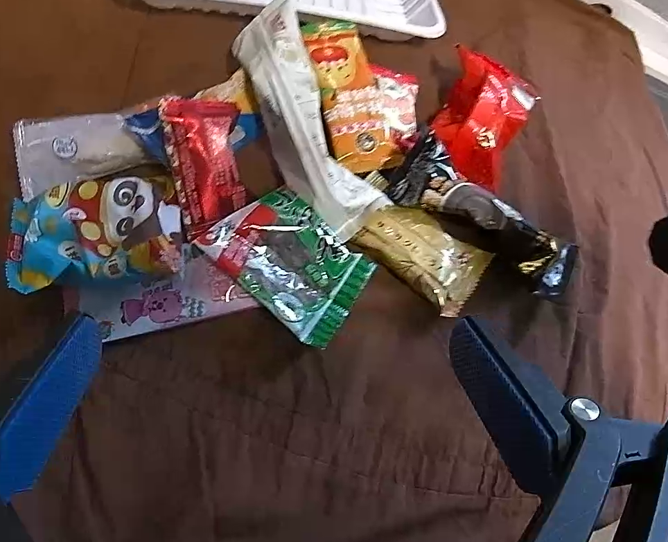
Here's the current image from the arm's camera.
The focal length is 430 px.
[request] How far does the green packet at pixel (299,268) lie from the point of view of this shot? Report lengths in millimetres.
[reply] About 228 mm.
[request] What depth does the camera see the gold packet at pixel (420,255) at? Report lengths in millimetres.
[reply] Approximately 250 mm.
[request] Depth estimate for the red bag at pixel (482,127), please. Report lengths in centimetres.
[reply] Around 27.2 cm.
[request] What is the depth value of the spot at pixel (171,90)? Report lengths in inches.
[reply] Its depth is about 10.6 in.
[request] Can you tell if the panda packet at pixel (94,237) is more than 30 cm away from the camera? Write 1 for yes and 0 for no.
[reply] 0
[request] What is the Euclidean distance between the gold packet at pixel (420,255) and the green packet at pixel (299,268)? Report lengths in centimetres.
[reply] Roughly 7.2 cm.
